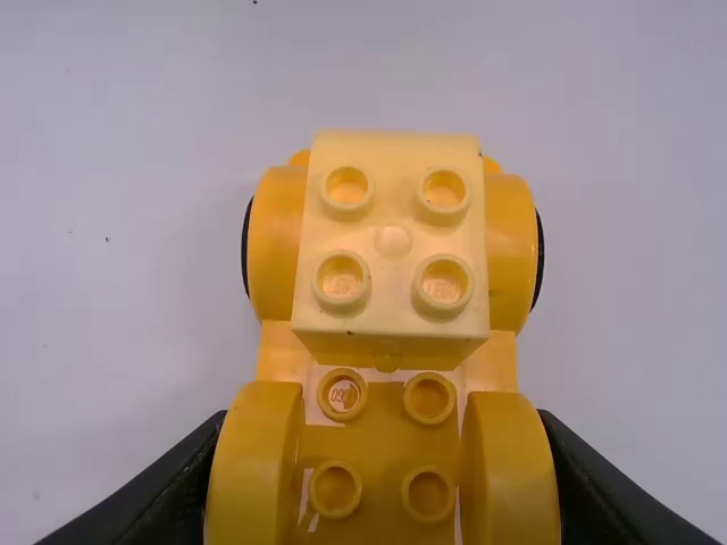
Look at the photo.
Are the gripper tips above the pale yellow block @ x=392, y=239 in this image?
No.
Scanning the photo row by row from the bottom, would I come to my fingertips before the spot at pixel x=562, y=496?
No.
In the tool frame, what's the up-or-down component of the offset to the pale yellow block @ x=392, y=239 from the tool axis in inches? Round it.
Up by 2 in.
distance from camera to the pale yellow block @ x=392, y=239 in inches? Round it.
3 in.
